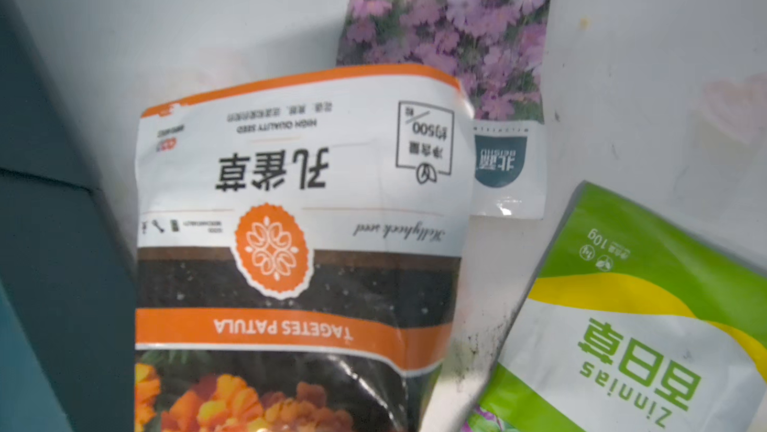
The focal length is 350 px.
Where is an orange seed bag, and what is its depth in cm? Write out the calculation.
Location: (289, 279)
Endpoints: (137, 311), (452, 313)
Apparent size = sqrt((452 - 137)^2 + (313 - 311)^2) = 315 px
Physical size: about 8.5 cm
Depth = focal length * physical size / apparent size = 350 * 8.5 / 315 = 9.4 cm
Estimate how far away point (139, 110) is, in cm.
19.6
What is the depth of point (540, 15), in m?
0.17
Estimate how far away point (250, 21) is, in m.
0.19
